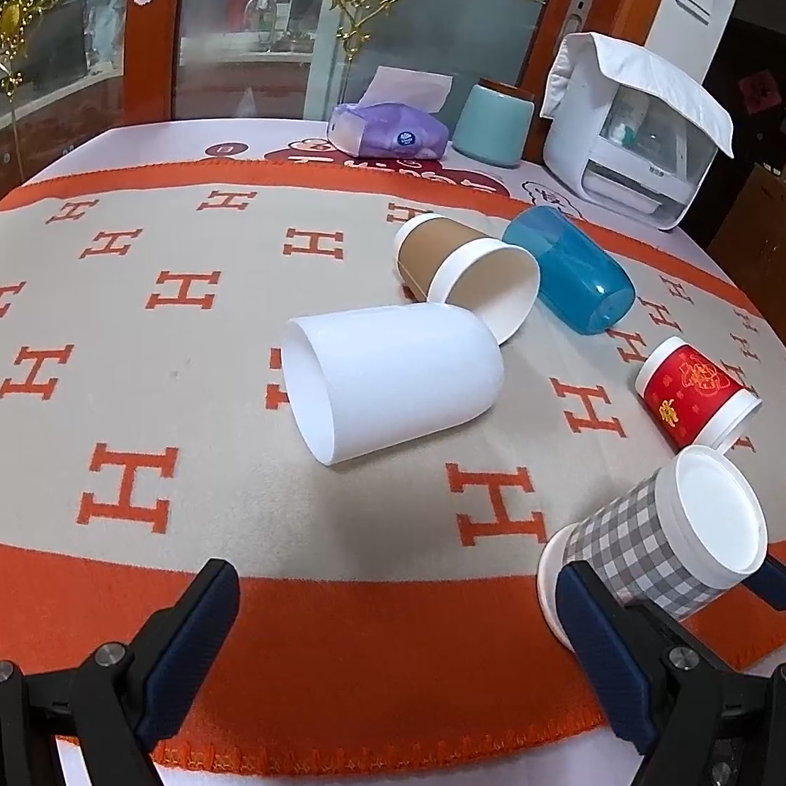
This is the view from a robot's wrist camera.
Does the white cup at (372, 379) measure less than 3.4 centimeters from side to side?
No.
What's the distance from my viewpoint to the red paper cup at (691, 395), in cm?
22.6 centimeters.
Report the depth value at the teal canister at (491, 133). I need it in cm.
51.2 centimeters.
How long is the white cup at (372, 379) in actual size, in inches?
4.0 inches.
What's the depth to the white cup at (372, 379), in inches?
6.5 inches.
